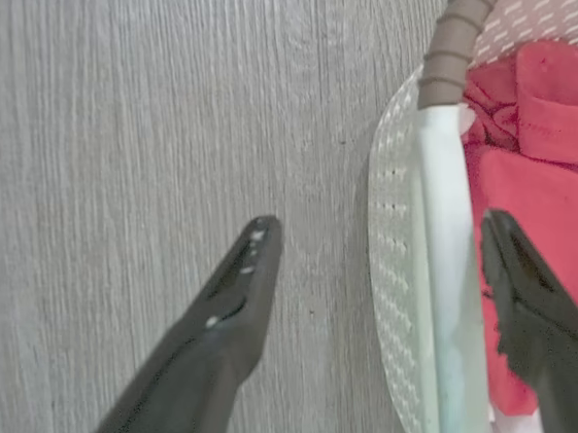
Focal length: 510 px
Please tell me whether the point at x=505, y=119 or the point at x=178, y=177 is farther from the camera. Depth comparison of the point at x=505, y=119 and the point at x=178, y=177: the farther is the point at x=178, y=177.
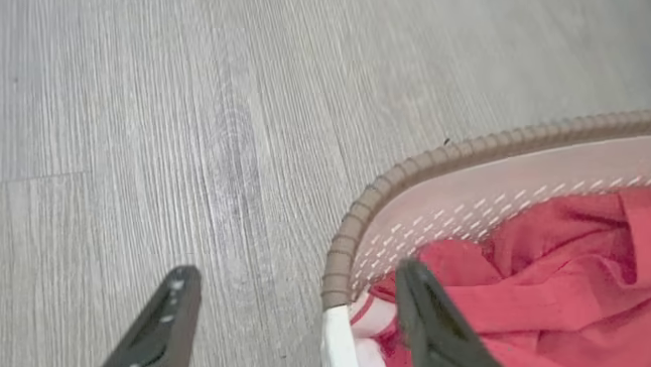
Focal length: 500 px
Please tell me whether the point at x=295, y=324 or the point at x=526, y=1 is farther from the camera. Depth comparison of the point at x=295, y=324 and the point at x=526, y=1: the farther is the point at x=526, y=1.
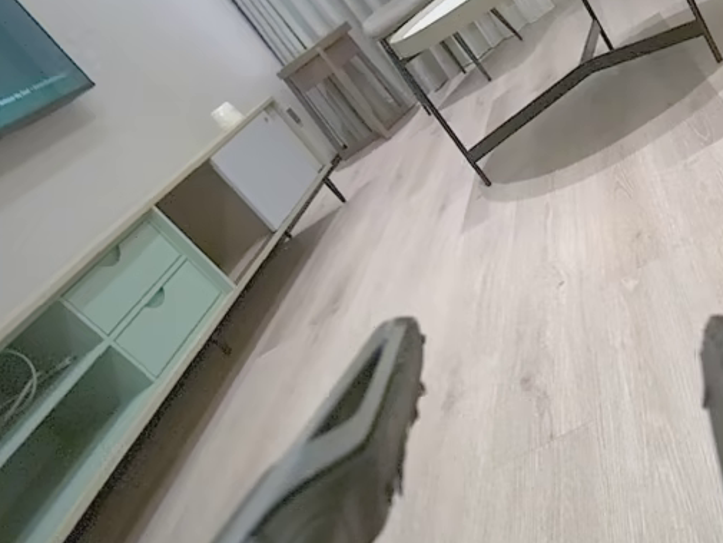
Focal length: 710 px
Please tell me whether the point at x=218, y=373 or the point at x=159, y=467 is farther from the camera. Depth comparison of the point at x=218, y=373 and the point at x=159, y=467: the farther is the point at x=218, y=373.
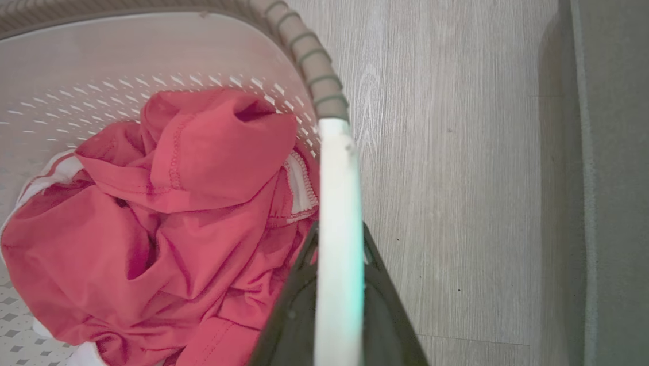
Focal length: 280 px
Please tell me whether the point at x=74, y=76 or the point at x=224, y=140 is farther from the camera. Depth comparison of the point at x=74, y=76 and the point at x=224, y=140: the farther is the point at x=74, y=76.
